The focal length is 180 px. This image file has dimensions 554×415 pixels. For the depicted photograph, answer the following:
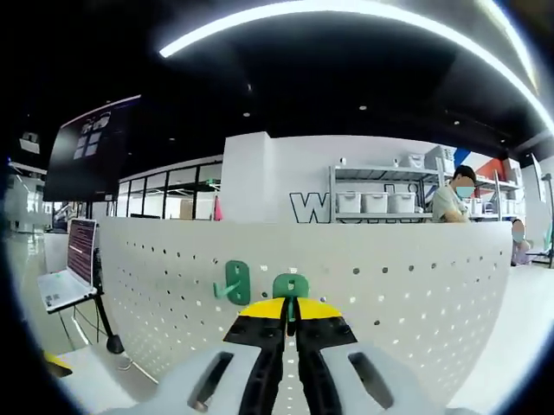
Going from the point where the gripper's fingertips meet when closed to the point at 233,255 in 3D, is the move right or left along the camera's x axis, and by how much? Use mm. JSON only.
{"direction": "left", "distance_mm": 59}

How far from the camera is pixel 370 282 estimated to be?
13.3 centimetres

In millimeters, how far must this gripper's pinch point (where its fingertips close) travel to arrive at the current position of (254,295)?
49

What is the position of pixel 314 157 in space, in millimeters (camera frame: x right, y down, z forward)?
(427, -829, 2659)

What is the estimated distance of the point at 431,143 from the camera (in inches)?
88.65

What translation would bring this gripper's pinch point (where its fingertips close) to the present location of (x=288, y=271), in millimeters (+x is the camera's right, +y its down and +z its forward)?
(-9, -7, 19)

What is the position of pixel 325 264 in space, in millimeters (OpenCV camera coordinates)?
(32, 42, 141)

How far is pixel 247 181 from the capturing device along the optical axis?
2.640 meters

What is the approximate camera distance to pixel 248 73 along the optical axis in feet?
5.559

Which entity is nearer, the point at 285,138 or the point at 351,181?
the point at 351,181

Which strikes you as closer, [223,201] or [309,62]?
[309,62]

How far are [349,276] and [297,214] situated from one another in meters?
2.490

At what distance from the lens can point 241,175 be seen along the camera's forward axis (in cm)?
267.0

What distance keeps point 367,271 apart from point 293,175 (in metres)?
2.636

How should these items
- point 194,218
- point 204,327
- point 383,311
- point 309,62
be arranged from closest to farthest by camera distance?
point 383,311 → point 204,327 → point 309,62 → point 194,218

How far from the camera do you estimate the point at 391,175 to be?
2159mm

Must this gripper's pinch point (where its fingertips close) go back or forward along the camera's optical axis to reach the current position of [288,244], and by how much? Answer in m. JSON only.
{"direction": "forward", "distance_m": 0.020}

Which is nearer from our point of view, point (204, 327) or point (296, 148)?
point (204, 327)

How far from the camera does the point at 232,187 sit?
2.681 meters

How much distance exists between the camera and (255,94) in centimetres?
204.4

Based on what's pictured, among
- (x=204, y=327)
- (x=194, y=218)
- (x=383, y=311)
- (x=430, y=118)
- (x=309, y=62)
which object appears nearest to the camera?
(x=383, y=311)

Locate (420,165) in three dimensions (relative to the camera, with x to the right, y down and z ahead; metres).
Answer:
(1.806, -0.638, 1.936)

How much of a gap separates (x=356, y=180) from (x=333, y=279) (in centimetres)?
257.3

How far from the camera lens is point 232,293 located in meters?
0.155

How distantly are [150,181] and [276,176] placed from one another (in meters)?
3.905

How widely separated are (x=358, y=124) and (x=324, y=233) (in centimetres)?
283.6

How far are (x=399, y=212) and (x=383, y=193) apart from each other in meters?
0.302
